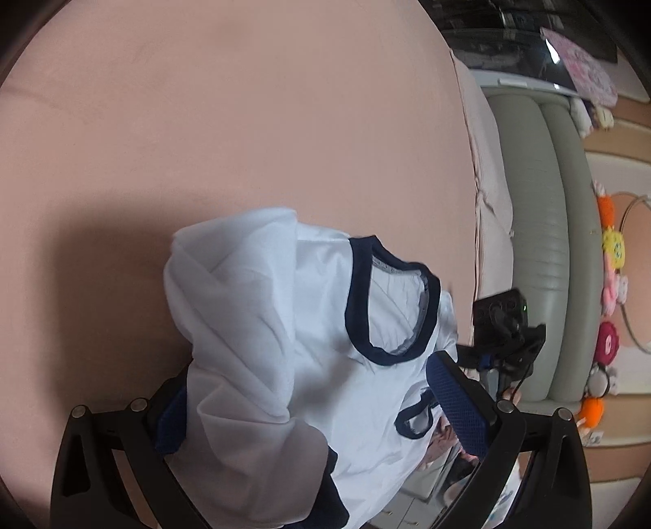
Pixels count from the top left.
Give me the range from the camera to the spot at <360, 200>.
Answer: 21.6 centimetres.
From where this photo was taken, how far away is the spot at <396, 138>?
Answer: 26.3 centimetres.
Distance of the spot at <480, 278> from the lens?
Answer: 59.3 centimetres.
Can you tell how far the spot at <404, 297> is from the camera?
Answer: 25.4 centimetres.
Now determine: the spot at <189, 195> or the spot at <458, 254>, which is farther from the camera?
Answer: The spot at <458, 254>.
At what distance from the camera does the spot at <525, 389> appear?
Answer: 70.9 centimetres.
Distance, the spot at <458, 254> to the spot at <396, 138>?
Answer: 29.9 centimetres.
